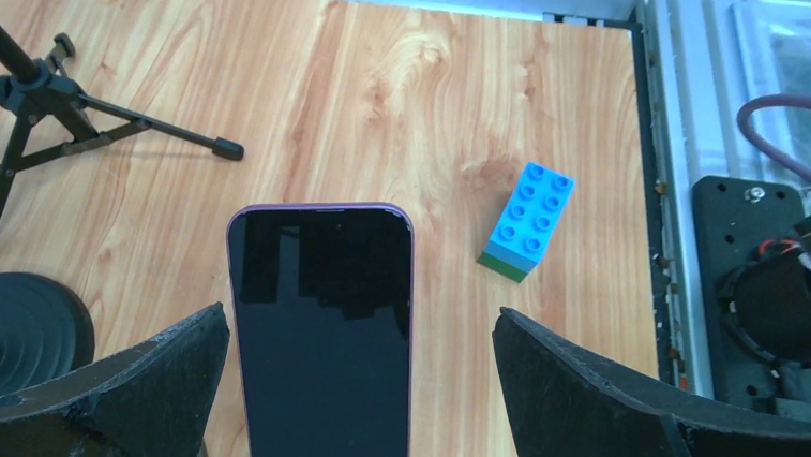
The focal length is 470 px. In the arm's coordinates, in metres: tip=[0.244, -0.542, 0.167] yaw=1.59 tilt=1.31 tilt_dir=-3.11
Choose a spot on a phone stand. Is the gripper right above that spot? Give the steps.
Phone stand: pixel (36, 91)
Spot straight below the gripper: (365, 346)
Offset right in the image ~ -0.198 m
Offset up in the image ~ 0.159 m
Image right, in the arm's axes = (cos(yaw), sin(yaw)) = (cos(1.59), sin(1.59)) = (-0.019, 1.000)
Image up, in the arm's axes = (-sin(yaw), cos(yaw)) = (-1.000, -0.019)
Move = offset right * image right + offset up * image up = -0.198 * (-0.019, 1.000) + 0.159 * (-1.000, -0.019) = (-0.155, -0.201) m
Goal = tip + move = (0.244, -0.542) + (-0.155, -0.201) = (0.089, -0.743) m
Distance to move = sqrt((-0.155)**2 + (-0.201)**2) = 0.254 m
Lined up (within 0.02 m)? 0.254 >= 0.02, so no
